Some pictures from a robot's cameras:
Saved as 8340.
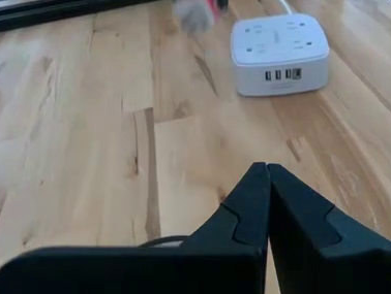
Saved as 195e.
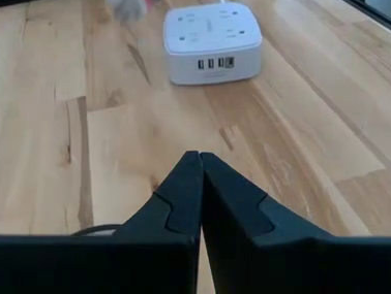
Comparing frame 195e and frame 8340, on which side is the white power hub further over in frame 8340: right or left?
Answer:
right
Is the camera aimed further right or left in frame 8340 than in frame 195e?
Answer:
left
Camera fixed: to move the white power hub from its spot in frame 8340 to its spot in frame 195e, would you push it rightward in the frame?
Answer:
no
